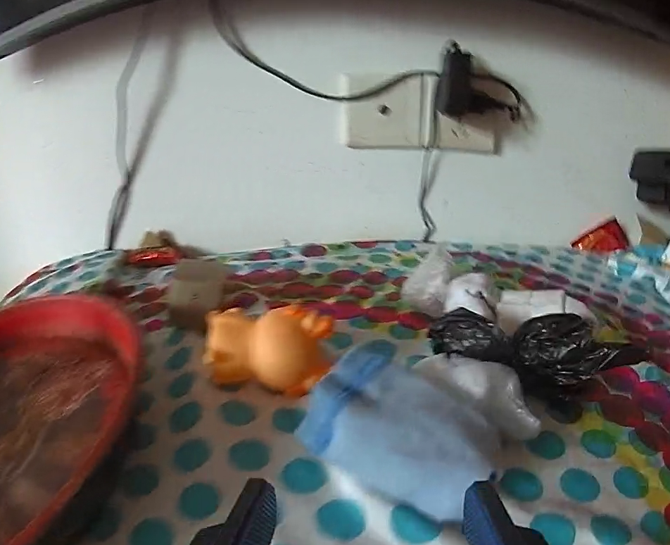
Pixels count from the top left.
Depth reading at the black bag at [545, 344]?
23.9cm.

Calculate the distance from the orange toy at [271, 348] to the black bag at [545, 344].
16.8cm.

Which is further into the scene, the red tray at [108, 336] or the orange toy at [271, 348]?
The red tray.

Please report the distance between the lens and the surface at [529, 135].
47.6cm.

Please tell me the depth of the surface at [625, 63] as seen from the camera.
42.8cm.

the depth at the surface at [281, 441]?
23.2cm.

